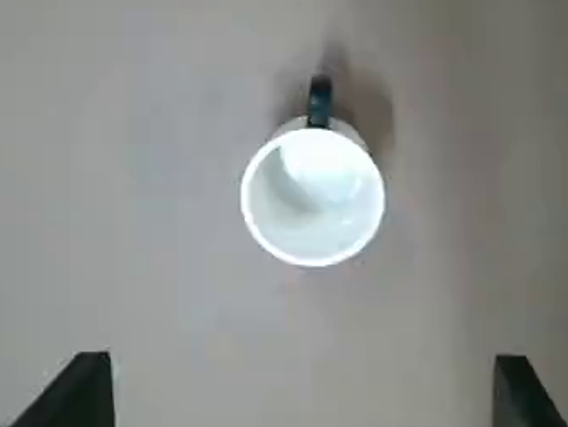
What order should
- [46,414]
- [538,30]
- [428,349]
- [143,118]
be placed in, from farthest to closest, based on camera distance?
[428,349], [143,118], [538,30], [46,414]

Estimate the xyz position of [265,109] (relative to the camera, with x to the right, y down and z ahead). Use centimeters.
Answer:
(-1.4, -8.1, 50.2)

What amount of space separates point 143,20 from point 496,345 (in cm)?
38.9

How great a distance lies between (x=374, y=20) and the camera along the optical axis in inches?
18.67

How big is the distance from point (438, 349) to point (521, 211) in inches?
5.41

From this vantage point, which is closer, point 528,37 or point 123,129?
point 528,37

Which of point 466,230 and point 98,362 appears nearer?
point 98,362

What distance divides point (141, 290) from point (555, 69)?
376mm

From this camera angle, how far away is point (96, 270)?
554mm

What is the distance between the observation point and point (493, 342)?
548mm

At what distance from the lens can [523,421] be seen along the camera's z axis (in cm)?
11.2

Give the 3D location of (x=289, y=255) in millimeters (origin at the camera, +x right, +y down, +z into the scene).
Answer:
(4, 29, 467)

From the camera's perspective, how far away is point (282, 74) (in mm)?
493

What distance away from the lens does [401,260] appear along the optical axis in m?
0.533

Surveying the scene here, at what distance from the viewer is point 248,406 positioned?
0.583 metres

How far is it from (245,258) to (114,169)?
0.126 meters

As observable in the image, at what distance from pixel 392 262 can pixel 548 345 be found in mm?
154

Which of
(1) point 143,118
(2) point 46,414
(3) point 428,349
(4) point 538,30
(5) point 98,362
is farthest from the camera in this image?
(3) point 428,349

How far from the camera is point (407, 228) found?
524 mm

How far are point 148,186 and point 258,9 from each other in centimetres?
16.6

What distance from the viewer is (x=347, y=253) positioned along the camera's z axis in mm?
455

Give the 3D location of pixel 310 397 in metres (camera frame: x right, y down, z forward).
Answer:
(0.024, 0.158, 0.576)

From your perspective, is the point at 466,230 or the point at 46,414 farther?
the point at 466,230
